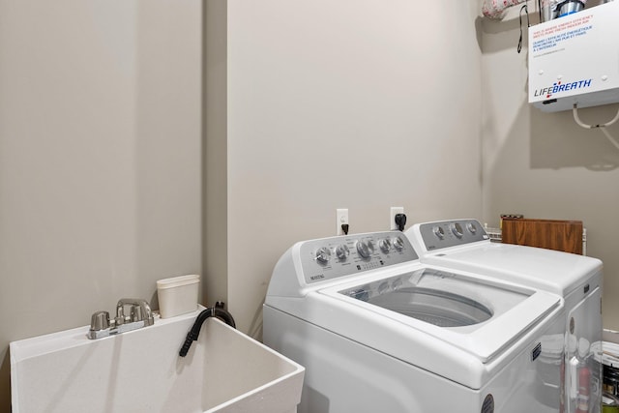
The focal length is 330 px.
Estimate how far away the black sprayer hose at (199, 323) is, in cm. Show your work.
Edge pixels: (178, 354), (235, 321)
Physical span ≈ 21.3 cm
Span in the image = √((235 - 178)² + (354 - 321)²) = 66 px
Depth = focal length · physical span / span in the image = 330 · 21.3 / 66 = 106.5 cm
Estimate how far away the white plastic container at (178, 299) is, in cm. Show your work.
Edge pixels: (178, 276), (178, 316)
Physical span ≈ 13.6 cm
Span in the image = 316 - 276 = 40 px
Depth = focal length · physical span / span in the image = 330 · 13.6 / 40 = 112.2 cm
